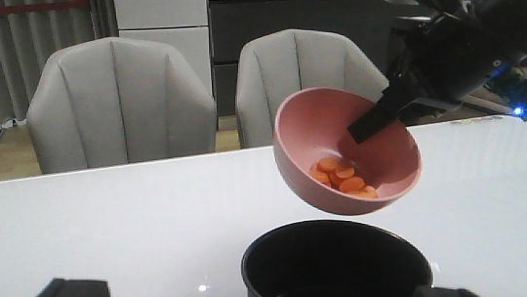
**Question:** Measure the width of the pink bowl at (313, 117) from the image. Measure in cm. Format: JSON
**Answer:** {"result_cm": 12.7}

**Question:** Quick one: depth of the pink bowl at (313, 117)? Measure in cm. Format: JSON
**Answer:** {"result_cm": 45.5}

